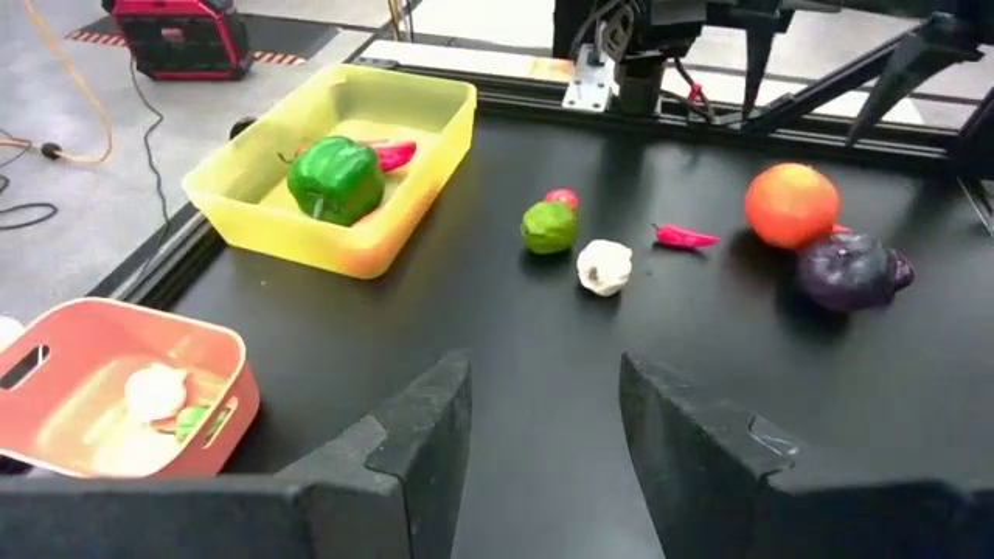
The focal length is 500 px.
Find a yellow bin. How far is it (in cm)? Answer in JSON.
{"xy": [364, 103], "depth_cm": 60.1}
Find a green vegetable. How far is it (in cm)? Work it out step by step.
Position in the image: (550, 225)
Endpoints: (521, 228), (576, 228)
Size in pixels = 576 - 521 = 55 px
Actual size: about 4.9 cm
Distance from the camera = focal length * actual size / size in pixels = 500 * 4.9 / 55 = 44.5 cm
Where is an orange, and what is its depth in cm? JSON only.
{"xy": [792, 196], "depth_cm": 42.0}
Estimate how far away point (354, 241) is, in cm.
39.7
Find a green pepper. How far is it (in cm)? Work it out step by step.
Position in the image: (336, 180)
Endpoints: (300, 206), (376, 155)
Size in pixels = sqrt((376 - 300)^2 + (206 - 155)^2) = 92 px
Actual size: about 8.2 cm
Distance from the camera = focal length * actual size / size in pixels = 500 * 8.2 / 92 = 44.6 cm
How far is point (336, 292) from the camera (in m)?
0.43
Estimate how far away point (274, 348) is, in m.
0.39
